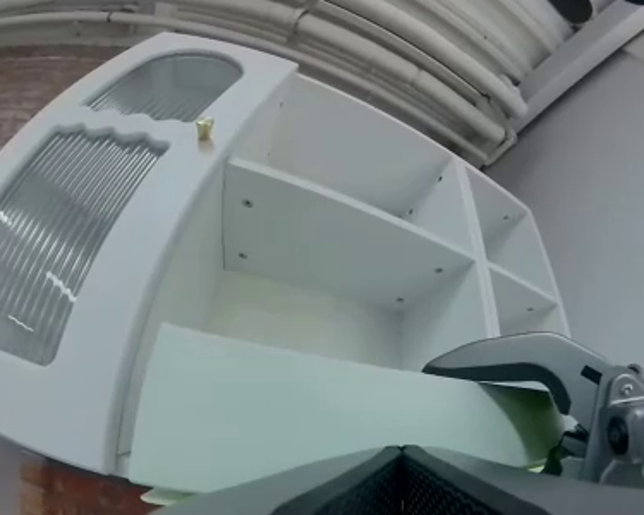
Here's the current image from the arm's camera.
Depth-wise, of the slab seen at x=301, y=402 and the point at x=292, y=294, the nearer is the slab seen at x=301, y=402.
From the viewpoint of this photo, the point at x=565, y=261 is 70.3cm away.
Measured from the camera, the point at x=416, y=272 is 43.3cm away.
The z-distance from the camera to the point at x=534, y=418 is 10.4cm.
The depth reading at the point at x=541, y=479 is 3.5cm.
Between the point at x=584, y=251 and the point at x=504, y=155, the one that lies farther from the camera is the point at x=504, y=155.
